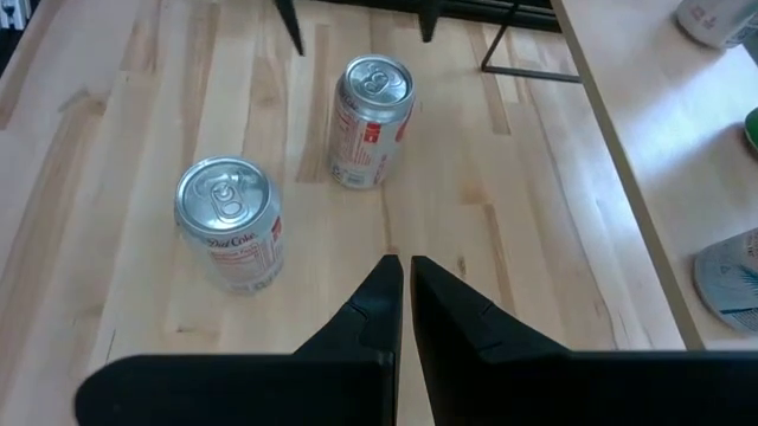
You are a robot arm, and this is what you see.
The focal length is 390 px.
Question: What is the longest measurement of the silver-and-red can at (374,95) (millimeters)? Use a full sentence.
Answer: The estimated length of the silver-and-red can at (374,95) is 123 millimeters.

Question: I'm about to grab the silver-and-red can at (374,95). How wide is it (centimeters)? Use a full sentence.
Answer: Edge to edge, the silver-and-red can at (374,95) spans 5.9 centimeters.

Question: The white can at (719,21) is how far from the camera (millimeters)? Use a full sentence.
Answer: From the lens, the white can at (719,21) is about 336 millimeters away.

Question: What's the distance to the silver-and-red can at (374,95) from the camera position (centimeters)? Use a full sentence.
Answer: The silver-and-red can at (374,95) sits 29.0 centimeters from the camera.

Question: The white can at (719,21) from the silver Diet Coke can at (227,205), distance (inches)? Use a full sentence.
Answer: The 3D distance between the white can at (719,21) and the silver Diet Coke can at (227,205) comes to 17.2 inches.

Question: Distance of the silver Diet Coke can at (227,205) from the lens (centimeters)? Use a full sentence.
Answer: Seen from the camera, the silver Diet Coke can at (227,205) lies at a depth of 22.8 centimeters.

